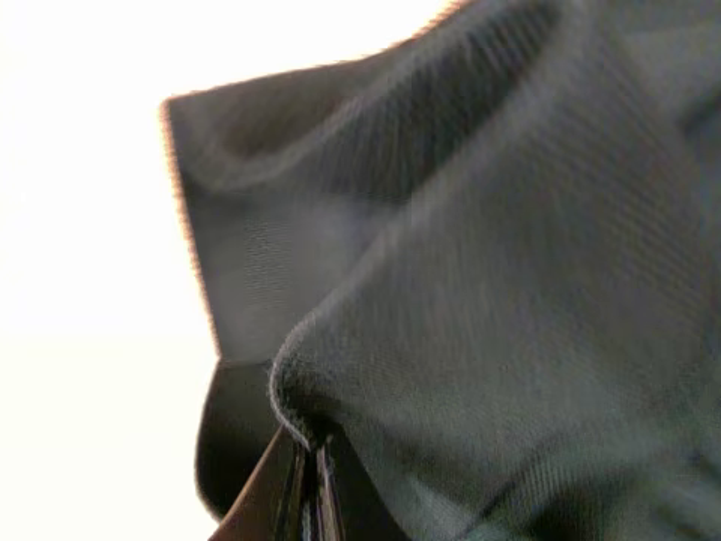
<question>Is distance camera to the surface at x=185, y=280 smaller than 400mm? (yes/no)</question>
<answer>Yes.</answer>
<question>how much deeper in the frame is the surface at x=8, y=148 than the surface at x=320, y=235</question>
<answer>32mm, approximately.</answer>
<question>Which has the larger distance to the camera, the surface at x=322, y=278 or the surface at x=168, y=420?</question>
<answer>the surface at x=168, y=420</answer>
<question>Need depth of the surface at x=123, y=217 from the camera.</question>
<answer>183mm.</answer>
